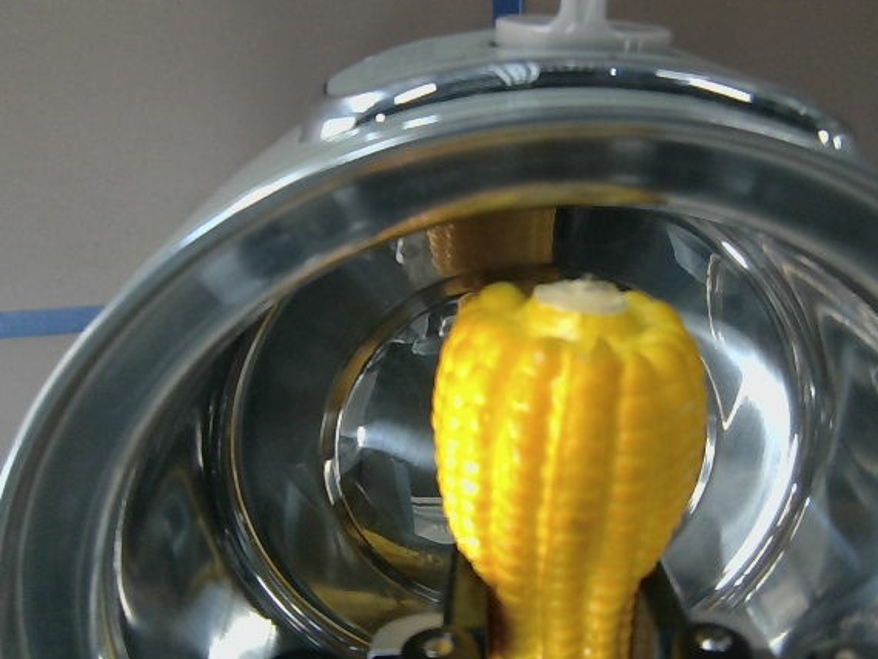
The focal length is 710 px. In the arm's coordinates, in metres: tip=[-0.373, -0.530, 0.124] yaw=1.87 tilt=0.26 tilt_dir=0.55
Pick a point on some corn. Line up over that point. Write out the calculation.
Corn: pixel (570, 408)
Spot straight below the gripper: (552, 582)
Offset right in the image ≈ -0.001 m
Offset up in the image ≈ 0.057 m
Image right, in the arm's axes = (cos(yaw), sin(yaw)) = (cos(1.87), sin(1.87)) = (-0.295, 0.956)
Image up, in the arm's axes = (-sin(yaw), cos(yaw)) = (-0.956, -0.295)
Move = offset right × image right + offset up × image up = -0.001 × (-0.295, 0.956) + 0.057 × (-0.956, -0.295) = (-0.054, -0.018) m
New position = tip + move = (-0.373, -0.530) + (-0.054, -0.018) = (-0.427, -0.548) m
Length of the move = √((-0.054)² + (-0.018)²) = 0.057 m
Lined up before moving (within 0.02 m)? 0.057 ≥ 0.02, so no
